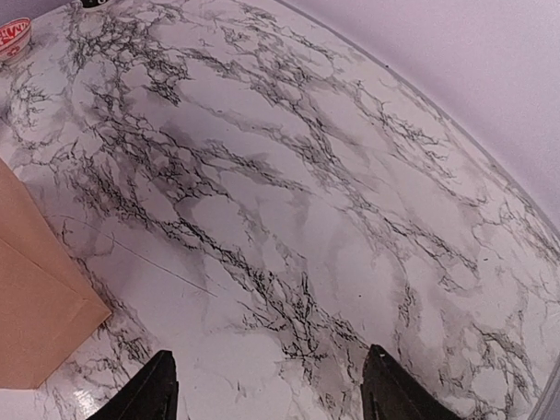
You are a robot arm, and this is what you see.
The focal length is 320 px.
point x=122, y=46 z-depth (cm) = 43.1
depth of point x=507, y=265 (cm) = 31.2
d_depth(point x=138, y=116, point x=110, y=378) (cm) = 14.2
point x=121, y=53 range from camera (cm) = 42.1
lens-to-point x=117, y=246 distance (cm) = 27.1
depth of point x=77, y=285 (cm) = 20.2
